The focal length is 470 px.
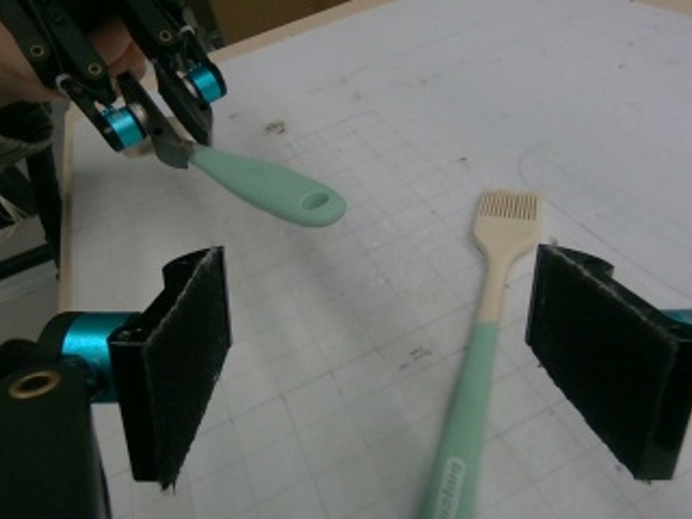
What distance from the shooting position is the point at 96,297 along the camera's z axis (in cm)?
27.8

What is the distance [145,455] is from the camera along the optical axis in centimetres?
6.9

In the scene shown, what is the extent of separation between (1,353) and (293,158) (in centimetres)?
31.1

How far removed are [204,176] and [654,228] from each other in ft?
0.94

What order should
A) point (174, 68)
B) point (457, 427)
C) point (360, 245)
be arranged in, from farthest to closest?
point (360, 245) > point (174, 68) > point (457, 427)

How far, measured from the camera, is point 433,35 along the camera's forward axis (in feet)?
1.46

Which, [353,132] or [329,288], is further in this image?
[353,132]

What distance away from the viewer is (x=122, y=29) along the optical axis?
22.6 centimetres

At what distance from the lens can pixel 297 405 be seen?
206 millimetres

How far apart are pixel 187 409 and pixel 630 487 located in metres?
0.16

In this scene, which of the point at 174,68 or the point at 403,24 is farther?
the point at 403,24

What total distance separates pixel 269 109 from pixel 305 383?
0.27m

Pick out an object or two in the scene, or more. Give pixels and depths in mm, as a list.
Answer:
- pastry brush (487, 325): 211 mm

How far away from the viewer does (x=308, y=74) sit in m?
0.44

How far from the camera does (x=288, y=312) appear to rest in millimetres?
242

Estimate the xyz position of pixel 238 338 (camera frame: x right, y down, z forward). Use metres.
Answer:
(-0.054, 0.040, 0.237)

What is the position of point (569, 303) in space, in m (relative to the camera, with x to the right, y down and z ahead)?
(0.043, 0.009, 0.091)

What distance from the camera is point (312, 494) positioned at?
179mm
